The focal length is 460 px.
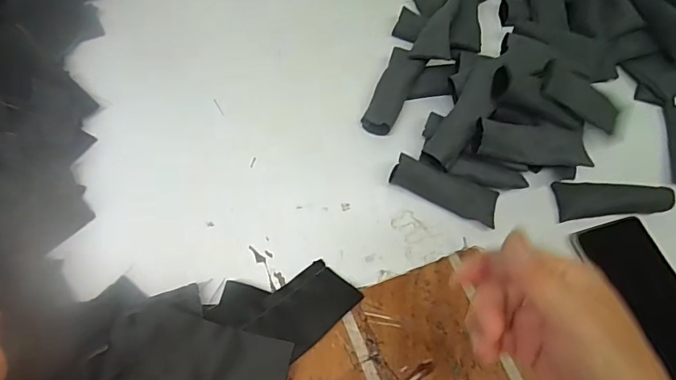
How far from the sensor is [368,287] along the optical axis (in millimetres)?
396

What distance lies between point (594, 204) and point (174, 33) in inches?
19.24

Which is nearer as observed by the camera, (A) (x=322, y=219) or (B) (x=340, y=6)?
(A) (x=322, y=219)

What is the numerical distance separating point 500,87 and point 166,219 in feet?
1.098

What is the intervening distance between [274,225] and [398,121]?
16.7 cm

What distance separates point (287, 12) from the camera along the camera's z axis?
57.8 centimetres

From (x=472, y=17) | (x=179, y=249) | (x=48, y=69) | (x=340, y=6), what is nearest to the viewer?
(x=179, y=249)

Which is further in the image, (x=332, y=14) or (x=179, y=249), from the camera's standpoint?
(x=332, y=14)

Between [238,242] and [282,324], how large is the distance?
9.2 cm

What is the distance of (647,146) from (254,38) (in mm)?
456

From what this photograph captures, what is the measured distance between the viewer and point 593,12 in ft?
1.755

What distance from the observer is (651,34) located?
0.521 m

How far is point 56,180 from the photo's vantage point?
407 millimetres

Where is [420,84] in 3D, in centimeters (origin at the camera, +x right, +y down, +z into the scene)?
(9.0, -11.6, 50.7)

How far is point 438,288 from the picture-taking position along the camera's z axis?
39.8 cm

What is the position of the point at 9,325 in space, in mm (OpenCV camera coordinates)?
(-250, 103, 353)

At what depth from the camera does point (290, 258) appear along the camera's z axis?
414 millimetres

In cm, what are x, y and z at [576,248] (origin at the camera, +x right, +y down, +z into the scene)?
(22.4, 5.5, 43.6)

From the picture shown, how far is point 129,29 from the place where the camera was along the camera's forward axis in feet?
1.747

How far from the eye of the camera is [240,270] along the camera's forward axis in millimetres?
405

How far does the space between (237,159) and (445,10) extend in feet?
0.920

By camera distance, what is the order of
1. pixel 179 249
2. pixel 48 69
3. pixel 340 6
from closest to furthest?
pixel 179 249
pixel 48 69
pixel 340 6

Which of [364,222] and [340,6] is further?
[340,6]
